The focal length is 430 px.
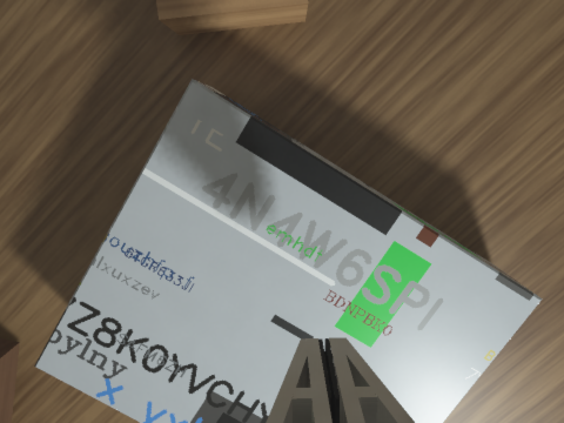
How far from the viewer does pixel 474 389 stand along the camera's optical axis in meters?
0.21

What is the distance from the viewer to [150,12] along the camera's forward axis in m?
0.18

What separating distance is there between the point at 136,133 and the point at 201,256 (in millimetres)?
69

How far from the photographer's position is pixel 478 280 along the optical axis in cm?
15.7

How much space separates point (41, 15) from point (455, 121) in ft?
0.59

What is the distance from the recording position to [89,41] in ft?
0.60

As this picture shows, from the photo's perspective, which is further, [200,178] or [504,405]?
[504,405]

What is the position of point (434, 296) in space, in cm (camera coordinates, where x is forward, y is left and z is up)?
(15.9, -5.6, -3.1)

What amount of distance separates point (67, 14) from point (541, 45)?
197 millimetres

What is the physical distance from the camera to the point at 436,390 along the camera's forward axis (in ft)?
0.55

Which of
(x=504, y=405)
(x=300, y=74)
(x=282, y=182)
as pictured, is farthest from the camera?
(x=504, y=405)

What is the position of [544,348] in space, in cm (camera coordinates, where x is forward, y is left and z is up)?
(20.7, -12.6, -6.6)

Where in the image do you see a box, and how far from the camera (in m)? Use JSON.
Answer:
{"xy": [269, 277], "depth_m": 0.159}

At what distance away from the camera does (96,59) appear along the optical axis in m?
0.18

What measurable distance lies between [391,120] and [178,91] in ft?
0.30

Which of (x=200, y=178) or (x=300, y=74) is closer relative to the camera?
(x=200, y=178)

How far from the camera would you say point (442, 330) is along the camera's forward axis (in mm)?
162

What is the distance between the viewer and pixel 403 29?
179mm
